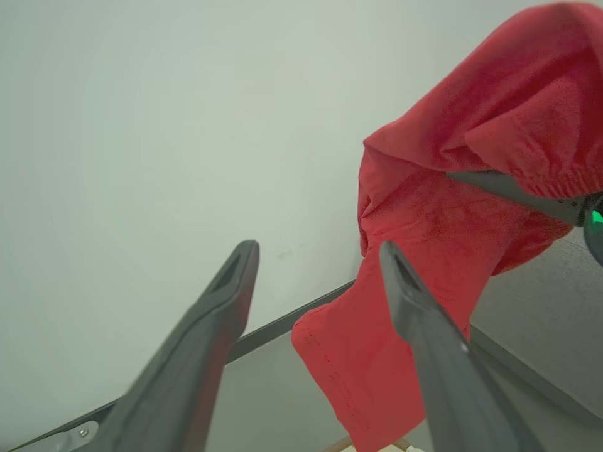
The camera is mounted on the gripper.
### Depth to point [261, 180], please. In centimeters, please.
About 57.9 centimeters.

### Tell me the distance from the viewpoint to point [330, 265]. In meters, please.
Maybe 0.742 meters.

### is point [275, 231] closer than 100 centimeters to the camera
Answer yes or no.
yes

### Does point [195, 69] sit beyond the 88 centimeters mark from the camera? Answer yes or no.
no

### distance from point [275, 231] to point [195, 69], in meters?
Estimated: 0.318 meters.

